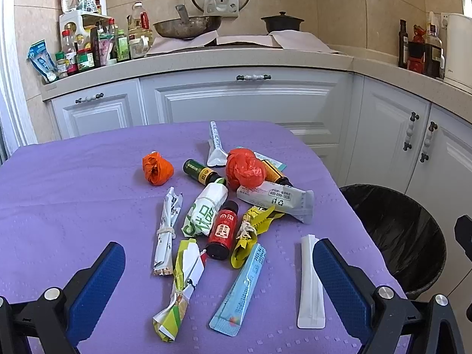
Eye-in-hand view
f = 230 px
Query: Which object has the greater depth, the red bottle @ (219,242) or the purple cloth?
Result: the purple cloth
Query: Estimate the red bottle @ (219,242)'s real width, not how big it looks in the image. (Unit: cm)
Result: about 2.2 cm
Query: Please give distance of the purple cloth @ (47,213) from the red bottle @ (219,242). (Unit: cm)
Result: about 26.8 cm
